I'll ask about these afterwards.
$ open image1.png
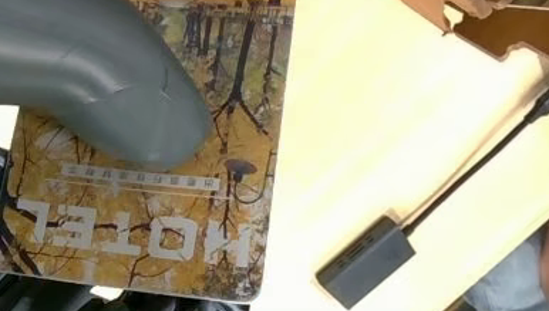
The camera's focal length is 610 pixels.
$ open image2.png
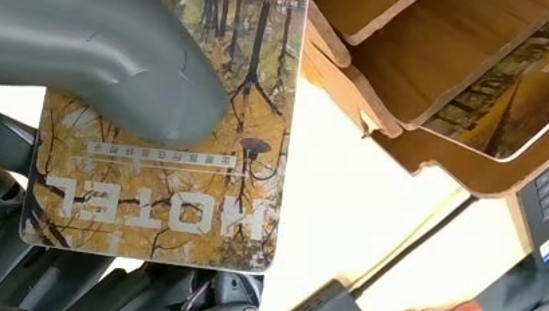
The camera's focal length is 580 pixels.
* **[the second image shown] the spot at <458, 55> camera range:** 16.8 cm
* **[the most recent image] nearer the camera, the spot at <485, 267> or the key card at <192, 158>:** the key card at <192, 158>
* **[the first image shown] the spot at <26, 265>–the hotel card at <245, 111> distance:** 5.3 cm
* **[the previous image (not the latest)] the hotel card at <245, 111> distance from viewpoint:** 12.4 cm
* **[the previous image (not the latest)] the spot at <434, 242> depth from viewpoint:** 49.9 cm
